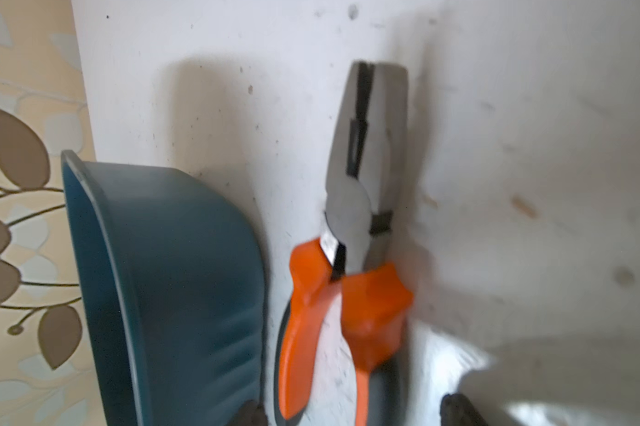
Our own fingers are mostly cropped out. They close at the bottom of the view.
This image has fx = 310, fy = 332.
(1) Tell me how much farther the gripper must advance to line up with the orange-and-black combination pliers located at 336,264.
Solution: Around 26 millimeters to go.
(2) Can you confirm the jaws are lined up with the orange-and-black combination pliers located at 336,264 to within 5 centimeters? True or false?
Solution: True.
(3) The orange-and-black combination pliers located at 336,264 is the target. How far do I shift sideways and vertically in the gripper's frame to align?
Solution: It's 4 millimeters left and 36 millimeters up.
